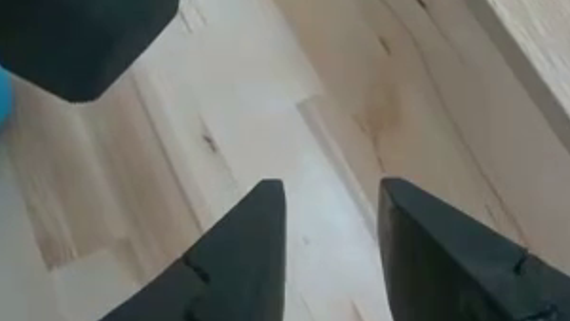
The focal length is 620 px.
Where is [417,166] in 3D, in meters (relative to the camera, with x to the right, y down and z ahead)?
(0.071, 0.002, 0.339)

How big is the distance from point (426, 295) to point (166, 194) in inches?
10.19

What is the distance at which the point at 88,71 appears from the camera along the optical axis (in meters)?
0.177

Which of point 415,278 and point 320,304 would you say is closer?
point 415,278

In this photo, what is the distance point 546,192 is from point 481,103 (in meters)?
0.059

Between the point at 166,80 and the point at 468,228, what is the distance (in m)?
0.288

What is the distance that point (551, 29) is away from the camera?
0.201 metres

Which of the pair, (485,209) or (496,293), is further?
(485,209)

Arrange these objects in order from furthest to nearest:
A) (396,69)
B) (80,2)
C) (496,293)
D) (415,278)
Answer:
(396,69) → (80,2) → (415,278) → (496,293)

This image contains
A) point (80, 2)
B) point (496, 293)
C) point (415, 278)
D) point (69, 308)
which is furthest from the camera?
point (69, 308)

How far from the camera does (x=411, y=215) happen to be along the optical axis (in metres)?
0.090

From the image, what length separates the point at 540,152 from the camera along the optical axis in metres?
0.343

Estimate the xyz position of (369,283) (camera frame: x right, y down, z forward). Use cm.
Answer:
(4.2, 6.1, 31.8)

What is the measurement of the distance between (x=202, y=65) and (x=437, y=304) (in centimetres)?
29.3

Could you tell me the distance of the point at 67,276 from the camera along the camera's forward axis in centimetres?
31.5

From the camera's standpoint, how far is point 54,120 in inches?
13.47

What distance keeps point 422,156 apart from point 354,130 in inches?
1.56

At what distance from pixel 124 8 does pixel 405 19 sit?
0.747ft

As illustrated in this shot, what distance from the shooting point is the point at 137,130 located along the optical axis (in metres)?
0.342

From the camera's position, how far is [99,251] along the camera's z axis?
319 millimetres

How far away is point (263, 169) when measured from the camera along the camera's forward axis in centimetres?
33.6

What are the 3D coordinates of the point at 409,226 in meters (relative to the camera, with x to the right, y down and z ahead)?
(0.018, 0.009, 0.089)

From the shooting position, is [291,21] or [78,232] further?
[291,21]
